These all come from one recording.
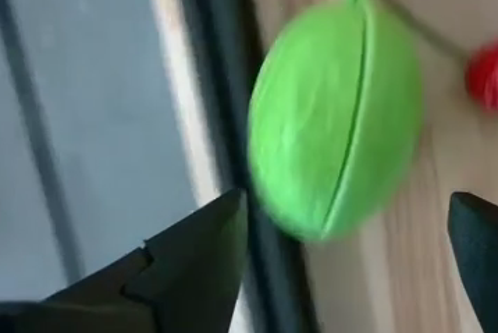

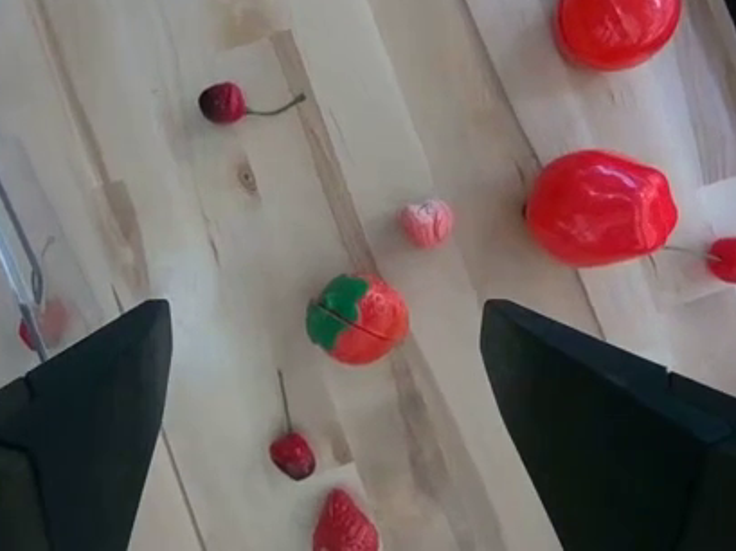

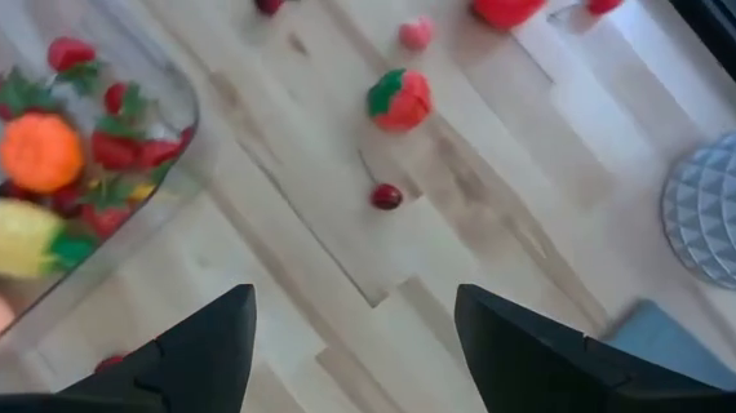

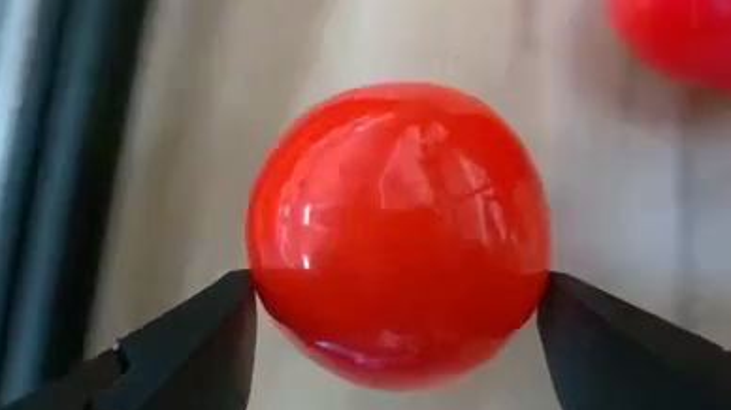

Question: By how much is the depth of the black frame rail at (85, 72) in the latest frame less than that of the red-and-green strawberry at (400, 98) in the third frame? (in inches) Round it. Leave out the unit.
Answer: 6

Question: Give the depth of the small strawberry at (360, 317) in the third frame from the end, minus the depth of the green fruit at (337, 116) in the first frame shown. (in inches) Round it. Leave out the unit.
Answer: 6

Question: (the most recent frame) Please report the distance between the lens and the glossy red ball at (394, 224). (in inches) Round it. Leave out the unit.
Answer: 4

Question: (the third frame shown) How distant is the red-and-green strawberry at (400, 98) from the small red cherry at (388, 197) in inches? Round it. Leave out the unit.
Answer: 3

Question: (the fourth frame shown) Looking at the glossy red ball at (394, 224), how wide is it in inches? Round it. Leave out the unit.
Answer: 2

